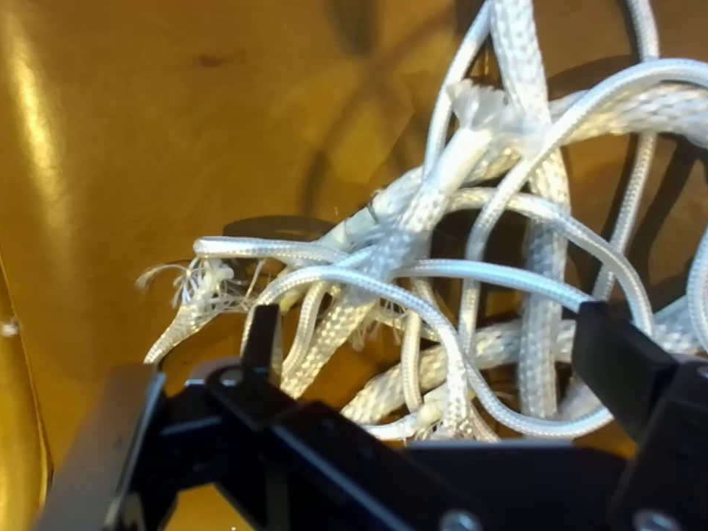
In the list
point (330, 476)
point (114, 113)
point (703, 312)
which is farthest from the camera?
point (114, 113)

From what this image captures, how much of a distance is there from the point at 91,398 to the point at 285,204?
5.54 inches

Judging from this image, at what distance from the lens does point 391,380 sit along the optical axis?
0.793 feet

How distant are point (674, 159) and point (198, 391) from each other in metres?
0.191

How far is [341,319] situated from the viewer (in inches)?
9.10

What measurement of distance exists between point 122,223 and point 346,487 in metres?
0.196

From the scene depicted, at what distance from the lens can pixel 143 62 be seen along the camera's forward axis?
0.710 feet

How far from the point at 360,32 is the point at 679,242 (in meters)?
0.148

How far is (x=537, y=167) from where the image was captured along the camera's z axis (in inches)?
8.01

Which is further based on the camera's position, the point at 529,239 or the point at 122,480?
the point at 529,239

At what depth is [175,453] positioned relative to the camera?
10.5 centimetres

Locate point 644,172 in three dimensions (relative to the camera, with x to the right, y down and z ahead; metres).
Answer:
(0.109, -0.035, 0.208)

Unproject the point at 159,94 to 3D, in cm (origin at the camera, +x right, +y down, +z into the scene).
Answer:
(-8.0, -7.0, 22.0)

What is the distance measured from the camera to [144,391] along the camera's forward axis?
0.351 feet

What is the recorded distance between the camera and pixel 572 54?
0.203 metres

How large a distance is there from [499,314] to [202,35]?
16.7 cm

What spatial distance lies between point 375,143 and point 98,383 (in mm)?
177

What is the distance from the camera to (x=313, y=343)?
240 mm

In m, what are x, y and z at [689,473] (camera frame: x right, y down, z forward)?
(0.048, 0.030, 0.080)

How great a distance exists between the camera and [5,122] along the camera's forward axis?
8.98 inches

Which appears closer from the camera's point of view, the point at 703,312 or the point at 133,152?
the point at 703,312

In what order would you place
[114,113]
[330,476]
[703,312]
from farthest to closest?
[114,113] > [703,312] > [330,476]

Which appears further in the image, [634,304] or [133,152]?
[133,152]
